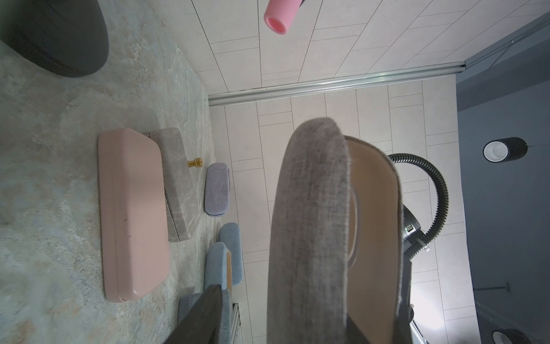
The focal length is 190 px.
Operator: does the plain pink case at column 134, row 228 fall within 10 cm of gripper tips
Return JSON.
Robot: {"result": false}
